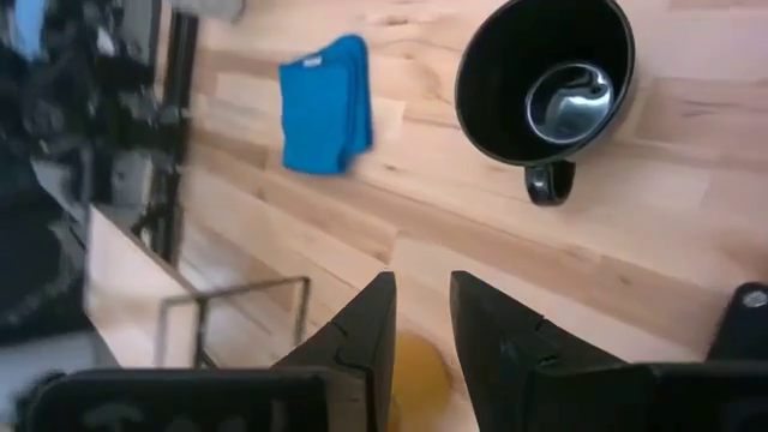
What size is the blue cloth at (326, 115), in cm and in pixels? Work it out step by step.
Actual span ≈ 15.8 cm
Endpoints: (323, 49), (329, 174)
Apparent span = √((329 - 323)² + (174 - 49)²) = 125 px
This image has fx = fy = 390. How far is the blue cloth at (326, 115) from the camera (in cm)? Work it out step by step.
Depth = focal length × actual span / apparent span = 390 × 15.8 / 125 = 49.3 cm
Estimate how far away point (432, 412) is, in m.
0.357
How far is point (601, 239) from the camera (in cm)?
29.6
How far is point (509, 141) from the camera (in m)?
0.289
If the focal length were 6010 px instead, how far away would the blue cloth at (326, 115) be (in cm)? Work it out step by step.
Depth = focal length × actual span / apparent span = 6010 × 15.8 / 125 = 759.7 cm
